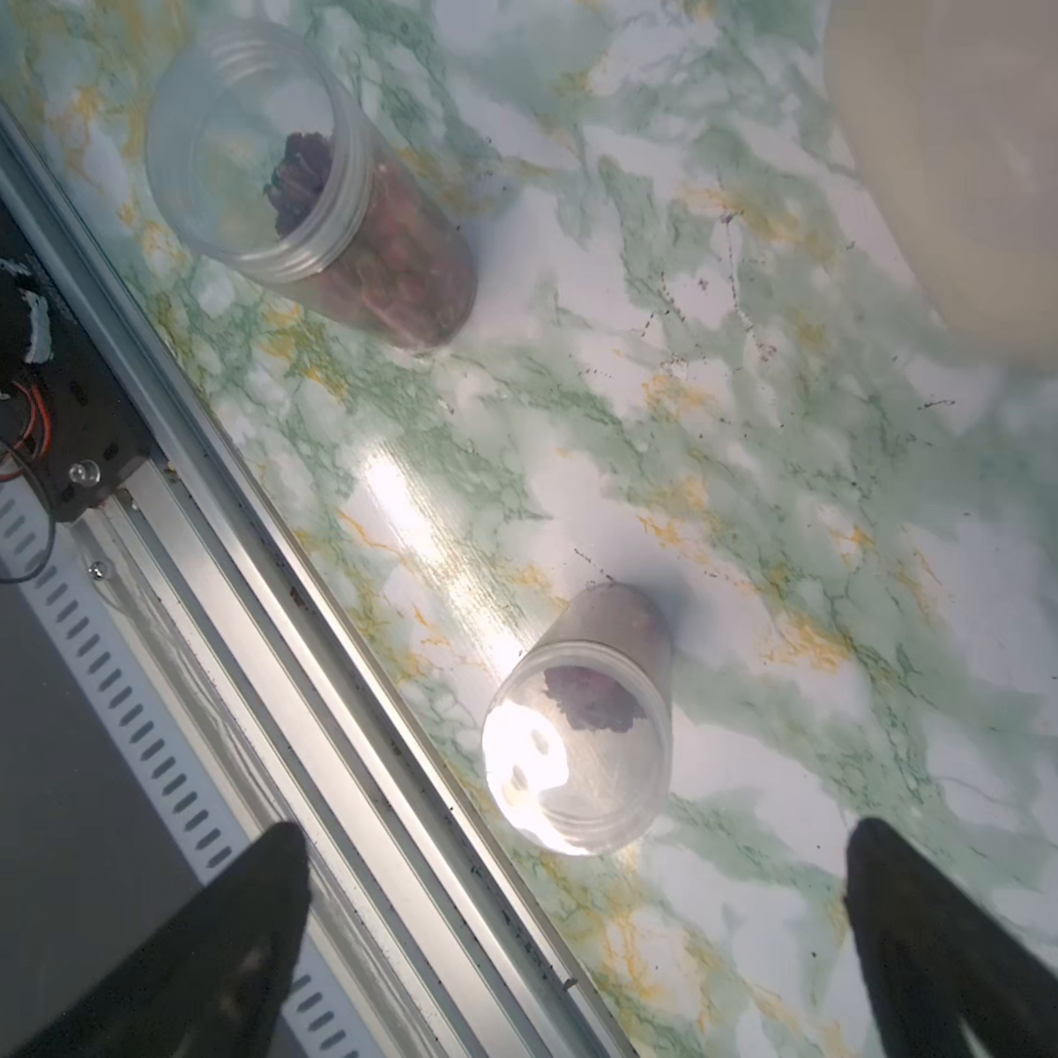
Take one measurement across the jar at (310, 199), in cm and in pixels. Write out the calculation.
True size ~ 6.0 cm
Edges: (235, 268), (380, 136)
Apparent size = sqrt((380 - 235)**2 + (268 - 136)**2) = 196 px
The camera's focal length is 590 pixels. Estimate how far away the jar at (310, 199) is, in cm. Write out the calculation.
Distance = focal length * true size / apparent size = 590 * 6.0 / 196 = 18.1 cm
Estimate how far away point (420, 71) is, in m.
0.286
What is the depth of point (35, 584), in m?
0.323
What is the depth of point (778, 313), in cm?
26.6
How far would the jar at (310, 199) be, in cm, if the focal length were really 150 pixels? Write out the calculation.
Distance = focal length * true size / apparent size = 150 * 6.0 / 196 = 4.6 cm
